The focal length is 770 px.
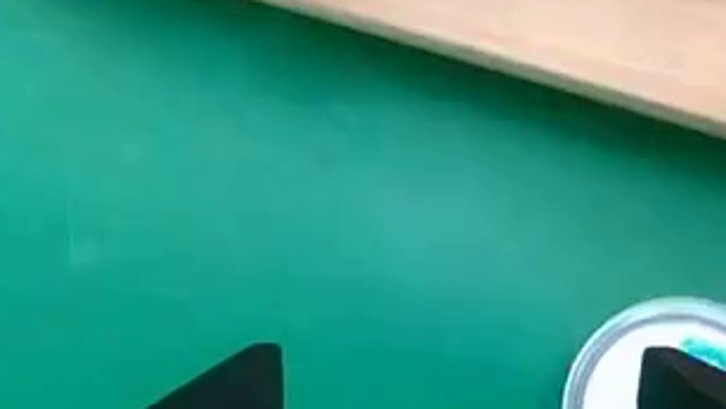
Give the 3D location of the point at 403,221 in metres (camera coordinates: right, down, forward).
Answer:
(0.017, 0.007, 0.313)

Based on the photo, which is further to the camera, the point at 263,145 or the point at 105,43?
the point at 105,43

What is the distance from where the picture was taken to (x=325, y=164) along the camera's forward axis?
0.327 m

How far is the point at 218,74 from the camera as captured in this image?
0.349 metres

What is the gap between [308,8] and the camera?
30.8 cm

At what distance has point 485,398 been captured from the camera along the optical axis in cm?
28.9

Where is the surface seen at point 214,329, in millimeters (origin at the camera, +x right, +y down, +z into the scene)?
(-61, 52, 320)

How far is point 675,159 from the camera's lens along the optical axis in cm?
29.5

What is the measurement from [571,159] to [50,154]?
0.231 m

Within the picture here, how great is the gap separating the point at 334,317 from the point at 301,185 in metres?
0.058

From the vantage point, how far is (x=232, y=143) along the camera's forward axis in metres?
0.339

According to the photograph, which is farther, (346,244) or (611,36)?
(346,244)

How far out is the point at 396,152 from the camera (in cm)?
32.2

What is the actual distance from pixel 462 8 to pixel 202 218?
14.0 centimetres

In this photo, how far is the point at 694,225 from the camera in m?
0.287

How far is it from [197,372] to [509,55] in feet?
0.577

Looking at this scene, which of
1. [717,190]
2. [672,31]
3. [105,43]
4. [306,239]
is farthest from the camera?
[105,43]

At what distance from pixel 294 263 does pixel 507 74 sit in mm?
117

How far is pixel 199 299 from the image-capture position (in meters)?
0.324

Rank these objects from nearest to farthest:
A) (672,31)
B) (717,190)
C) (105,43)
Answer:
1. (672,31)
2. (717,190)
3. (105,43)

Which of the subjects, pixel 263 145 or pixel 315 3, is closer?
pixel 315 3

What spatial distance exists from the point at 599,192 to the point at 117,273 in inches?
8.06

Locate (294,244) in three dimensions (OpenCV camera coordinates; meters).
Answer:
(-0.028, 0.017, 0.321)
